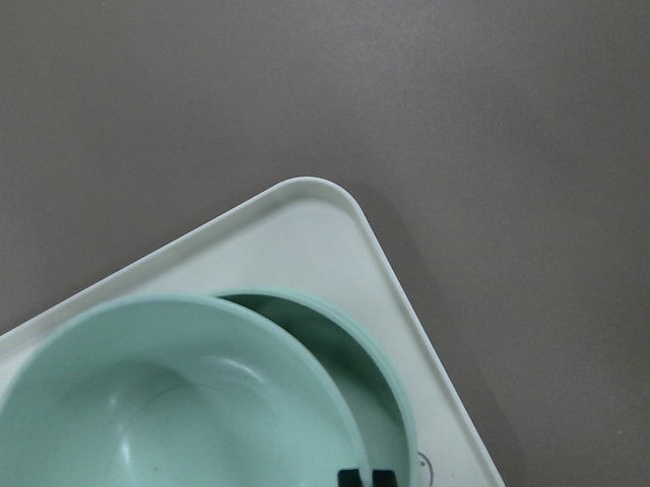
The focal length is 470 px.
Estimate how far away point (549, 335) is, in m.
0.243
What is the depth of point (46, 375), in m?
0.195
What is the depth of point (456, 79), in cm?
25.8
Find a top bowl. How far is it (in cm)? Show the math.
Position in the image: (160, 391)
Edge pixels: (8, 391), (338, 391)
Apparent size = 338 − 8 = 330 px
Real size ≈ 13.6 cm
Distance = focal length × real size ÷ apparent size = 470 × 13.6 ÷ 330 = 19.4 cm
